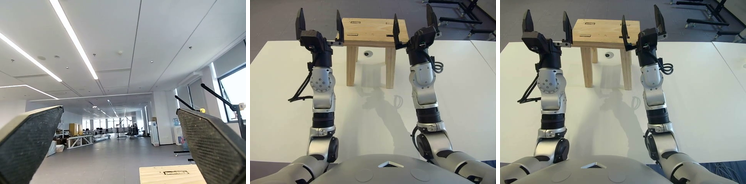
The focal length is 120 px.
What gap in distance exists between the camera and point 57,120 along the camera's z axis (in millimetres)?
93

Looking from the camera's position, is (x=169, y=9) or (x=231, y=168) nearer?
(x=231, y=168)

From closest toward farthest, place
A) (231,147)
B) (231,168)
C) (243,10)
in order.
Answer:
1. (231,147)
2. (231,168)
3. (243,10)

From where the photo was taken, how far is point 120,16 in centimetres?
185.0

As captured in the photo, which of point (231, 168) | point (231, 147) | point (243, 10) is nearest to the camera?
point (231, 147)

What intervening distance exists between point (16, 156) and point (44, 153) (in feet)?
0.07

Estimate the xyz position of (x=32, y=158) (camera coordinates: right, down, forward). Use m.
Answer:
(-0.055, 0.036, 0.071)

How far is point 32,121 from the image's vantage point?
6.9 cm

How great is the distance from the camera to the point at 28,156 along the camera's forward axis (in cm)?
6.7

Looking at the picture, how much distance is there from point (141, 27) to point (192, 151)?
2.41 metres

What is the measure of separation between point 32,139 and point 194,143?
0.10 metres

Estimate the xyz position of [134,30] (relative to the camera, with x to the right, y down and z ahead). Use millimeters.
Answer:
(215, -1279, 2121)

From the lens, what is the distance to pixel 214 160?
0.06m

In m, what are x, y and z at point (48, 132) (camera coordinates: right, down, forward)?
(-0.052, 0.022, 0.082)

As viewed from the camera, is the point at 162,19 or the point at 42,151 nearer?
the point at 42,151

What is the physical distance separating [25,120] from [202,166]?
107 millimetres

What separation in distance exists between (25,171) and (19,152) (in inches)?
1.02

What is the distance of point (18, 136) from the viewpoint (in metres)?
0.06

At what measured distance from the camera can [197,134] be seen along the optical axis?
72 mm

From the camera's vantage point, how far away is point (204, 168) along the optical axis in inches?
2.72

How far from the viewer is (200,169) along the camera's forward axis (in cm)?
7.3

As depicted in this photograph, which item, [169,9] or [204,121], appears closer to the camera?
[204,121]
